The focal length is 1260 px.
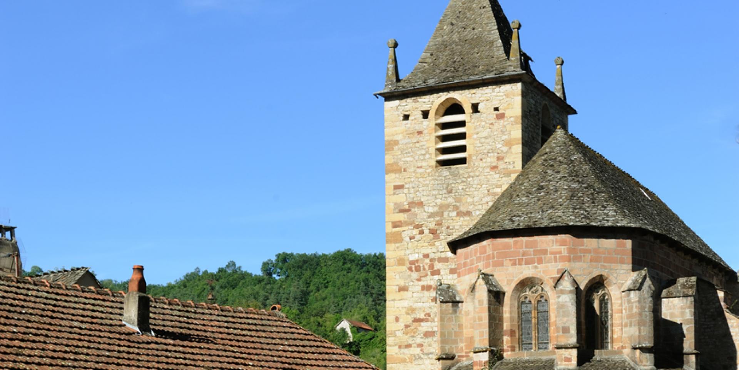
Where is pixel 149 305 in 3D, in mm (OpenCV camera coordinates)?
(-3925, 2143, 22391)

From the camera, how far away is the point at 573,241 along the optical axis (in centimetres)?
2884

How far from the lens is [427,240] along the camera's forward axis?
3406 centimetres

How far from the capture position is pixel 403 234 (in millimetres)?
34469

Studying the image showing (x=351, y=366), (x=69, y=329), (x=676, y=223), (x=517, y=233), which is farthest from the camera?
(x=676, y=223)

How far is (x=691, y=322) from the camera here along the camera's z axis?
95.6 ft

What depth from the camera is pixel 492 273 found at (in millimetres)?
29688

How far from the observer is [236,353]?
76.2 ft

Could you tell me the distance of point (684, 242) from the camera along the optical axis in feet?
106

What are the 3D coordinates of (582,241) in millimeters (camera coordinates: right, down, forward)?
(4891, 1303, 28859)

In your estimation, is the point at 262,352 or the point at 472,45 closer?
the point at 262,352

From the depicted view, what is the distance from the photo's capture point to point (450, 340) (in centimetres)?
3011

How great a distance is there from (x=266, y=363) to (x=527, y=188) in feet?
32.2

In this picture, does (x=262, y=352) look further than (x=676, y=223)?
No

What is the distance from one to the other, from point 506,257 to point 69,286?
11.0 metres

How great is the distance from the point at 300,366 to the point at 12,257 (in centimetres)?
1095

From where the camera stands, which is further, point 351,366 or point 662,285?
point 662,285

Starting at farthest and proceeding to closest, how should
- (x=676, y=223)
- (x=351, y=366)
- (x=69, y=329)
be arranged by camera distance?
(x=676, y=223), (x=351, y=366), (x=69, y=329)

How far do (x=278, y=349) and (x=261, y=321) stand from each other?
4.31ft

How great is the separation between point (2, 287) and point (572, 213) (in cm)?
1345

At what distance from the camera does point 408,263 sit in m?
34.2

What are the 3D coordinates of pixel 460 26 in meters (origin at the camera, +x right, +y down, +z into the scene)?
(2.65, -4.60, 36.41)

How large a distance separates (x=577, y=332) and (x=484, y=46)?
33.7 feet
